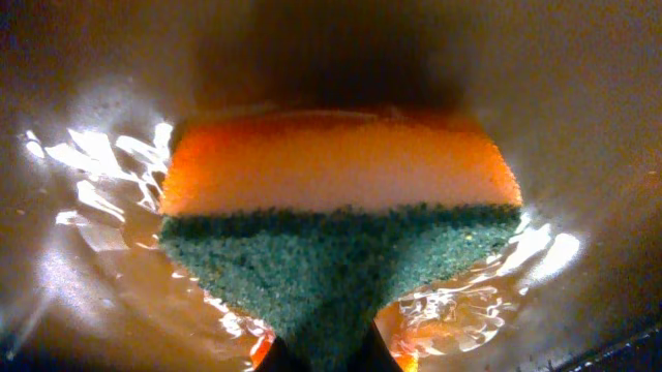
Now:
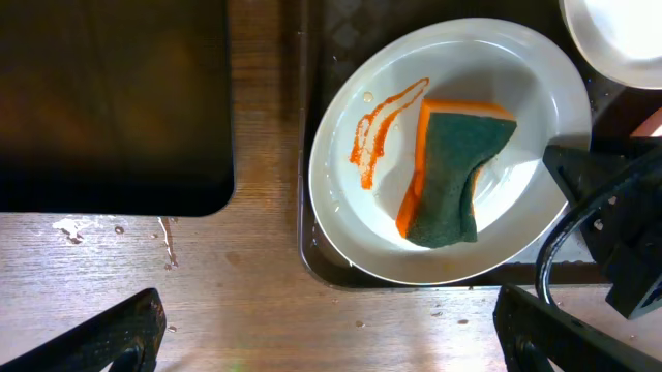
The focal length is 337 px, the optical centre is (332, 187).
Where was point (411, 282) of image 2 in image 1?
out of view
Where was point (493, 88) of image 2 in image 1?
out of view
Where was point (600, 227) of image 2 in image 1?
moved
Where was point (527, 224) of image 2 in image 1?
out of view
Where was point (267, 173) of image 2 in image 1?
out of view
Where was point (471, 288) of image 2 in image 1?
out of view
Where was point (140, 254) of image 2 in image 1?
out of view
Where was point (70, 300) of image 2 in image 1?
out of view
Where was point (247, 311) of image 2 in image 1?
out of view
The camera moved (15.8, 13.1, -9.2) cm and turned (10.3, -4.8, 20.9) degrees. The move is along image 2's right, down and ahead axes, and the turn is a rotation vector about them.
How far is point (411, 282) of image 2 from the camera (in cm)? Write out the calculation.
In image 1: out of view, so can't triangulate
Depth ≈ 26.6 cm
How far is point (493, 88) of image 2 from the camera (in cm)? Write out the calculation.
In image 1: out of view, so can't triangulate
Depth ≈ 22.1 cm
